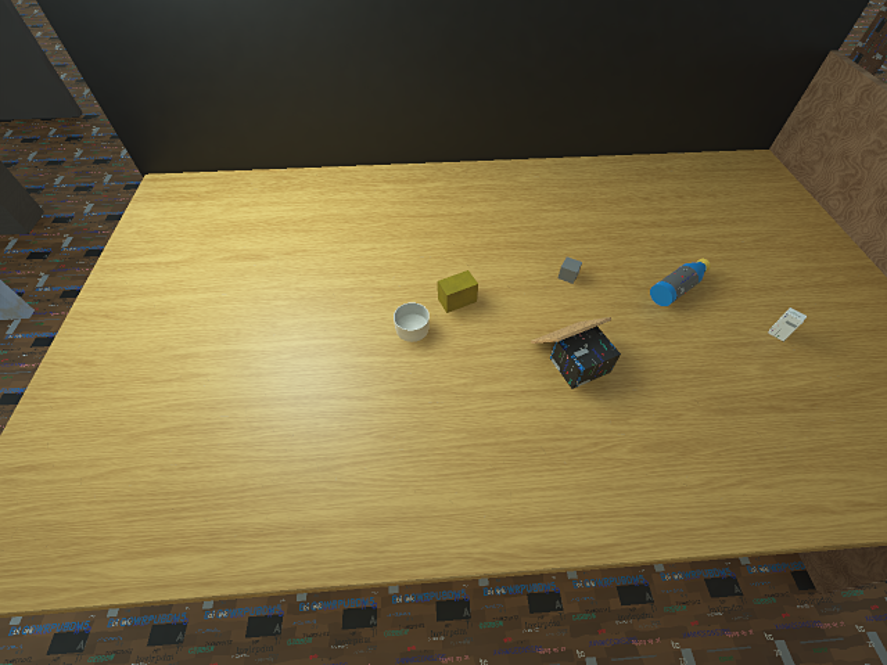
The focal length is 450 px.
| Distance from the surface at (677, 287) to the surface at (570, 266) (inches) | 8.7 |
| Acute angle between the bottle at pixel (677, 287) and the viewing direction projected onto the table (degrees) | 53 |
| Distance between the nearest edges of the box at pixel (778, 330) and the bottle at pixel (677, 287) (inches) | 6.4 |
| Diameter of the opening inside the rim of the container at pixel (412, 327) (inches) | 2.7 |
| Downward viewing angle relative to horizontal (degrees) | 53 |
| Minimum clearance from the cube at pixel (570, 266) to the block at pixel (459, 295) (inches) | 7.9 |
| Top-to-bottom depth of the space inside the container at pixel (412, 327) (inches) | 1.3 |
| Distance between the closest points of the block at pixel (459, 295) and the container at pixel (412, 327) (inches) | 1.9 |
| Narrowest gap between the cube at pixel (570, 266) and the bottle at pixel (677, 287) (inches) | 6.1 |
